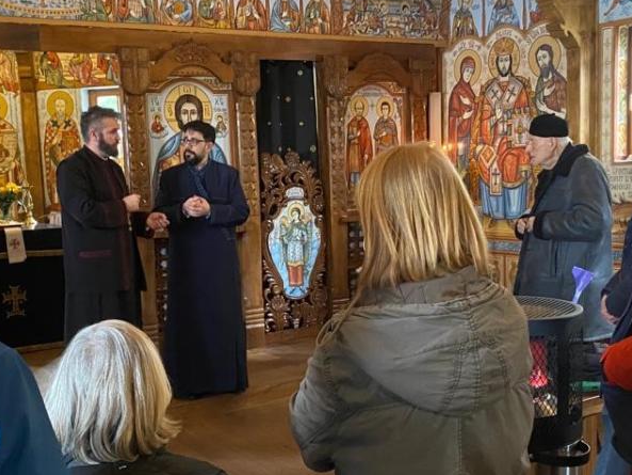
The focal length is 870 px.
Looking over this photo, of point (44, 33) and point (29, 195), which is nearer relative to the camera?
point (44, 33)

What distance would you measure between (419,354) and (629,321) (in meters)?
0.97

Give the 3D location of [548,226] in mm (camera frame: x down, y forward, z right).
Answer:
(-48, 3998, 1059)

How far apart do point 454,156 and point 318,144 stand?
135 centimetres

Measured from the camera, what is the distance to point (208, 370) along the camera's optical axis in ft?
18.5

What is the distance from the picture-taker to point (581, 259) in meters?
4.04

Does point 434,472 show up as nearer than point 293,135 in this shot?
Yes

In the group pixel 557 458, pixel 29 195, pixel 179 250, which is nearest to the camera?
pixel 557 458

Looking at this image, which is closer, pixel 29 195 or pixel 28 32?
pixel 28 32

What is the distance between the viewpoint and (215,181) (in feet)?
18.6

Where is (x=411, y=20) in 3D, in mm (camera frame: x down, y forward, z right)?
(-1938, 7906, 859)

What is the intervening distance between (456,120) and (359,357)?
658 cm

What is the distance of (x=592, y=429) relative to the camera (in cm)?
333

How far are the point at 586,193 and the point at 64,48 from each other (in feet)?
13.2

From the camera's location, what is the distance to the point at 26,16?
20.2 ft

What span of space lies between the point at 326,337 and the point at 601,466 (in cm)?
199

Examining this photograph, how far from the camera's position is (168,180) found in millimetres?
5691

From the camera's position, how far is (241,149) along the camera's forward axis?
711 centimetres

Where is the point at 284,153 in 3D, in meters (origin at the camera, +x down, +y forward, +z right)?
(-0.71, 7.40, -0.27)

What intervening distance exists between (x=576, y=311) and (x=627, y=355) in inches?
8.1

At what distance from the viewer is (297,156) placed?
7466mm

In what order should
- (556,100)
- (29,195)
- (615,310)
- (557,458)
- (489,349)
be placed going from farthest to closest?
(29,195) → (556,100) → (615,310) → (557,458) → (489,349)

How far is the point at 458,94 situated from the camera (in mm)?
7941
